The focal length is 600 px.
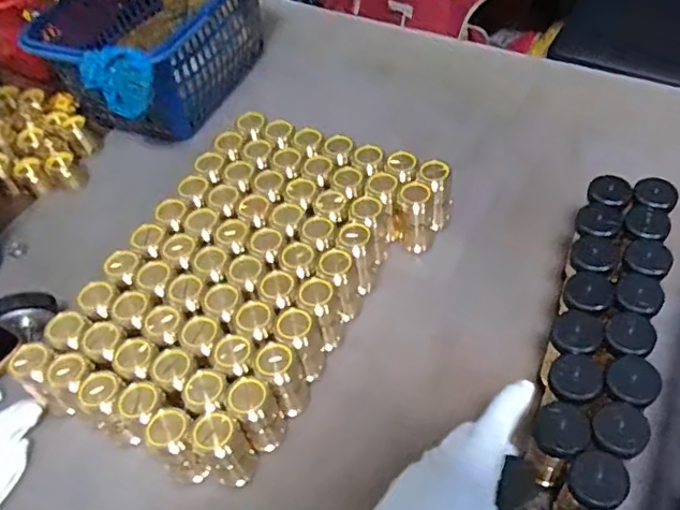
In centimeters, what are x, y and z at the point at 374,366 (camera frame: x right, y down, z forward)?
(2.9, 9.1, 48.1)

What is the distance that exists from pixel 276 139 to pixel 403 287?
189 mm

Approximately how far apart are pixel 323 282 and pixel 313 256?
0.100 feet

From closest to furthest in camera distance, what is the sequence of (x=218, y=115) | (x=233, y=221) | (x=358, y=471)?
(x=358, y=471) → (x=233, y=221) → (x=218, y=115)

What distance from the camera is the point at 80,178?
668 mm

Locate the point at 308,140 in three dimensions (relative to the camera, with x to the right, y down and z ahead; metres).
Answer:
(-0.027, -0.106, 0.590)

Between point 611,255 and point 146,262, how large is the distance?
0.366 meters

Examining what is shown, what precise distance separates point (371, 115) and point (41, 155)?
0.341 meters

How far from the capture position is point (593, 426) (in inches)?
13.87

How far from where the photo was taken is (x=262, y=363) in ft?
1.421

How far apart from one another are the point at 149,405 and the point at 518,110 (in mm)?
459

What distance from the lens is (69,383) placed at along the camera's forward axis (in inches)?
17.37

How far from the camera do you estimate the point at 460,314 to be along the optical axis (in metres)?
0.512

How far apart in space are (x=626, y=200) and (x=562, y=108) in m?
0.185

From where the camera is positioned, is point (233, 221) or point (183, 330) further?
point (233, 221)

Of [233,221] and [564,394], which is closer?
[564,394]

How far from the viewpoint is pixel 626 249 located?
431mm

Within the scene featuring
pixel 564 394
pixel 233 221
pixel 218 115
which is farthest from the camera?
pixel 218 115

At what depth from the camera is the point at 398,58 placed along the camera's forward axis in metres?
0.728

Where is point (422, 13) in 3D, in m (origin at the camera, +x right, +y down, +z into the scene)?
(0.200, -0.559, 1.461)

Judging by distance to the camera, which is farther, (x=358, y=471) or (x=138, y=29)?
(x=138, y=29)

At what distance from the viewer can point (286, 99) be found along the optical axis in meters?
0.712

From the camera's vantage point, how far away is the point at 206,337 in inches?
17.88
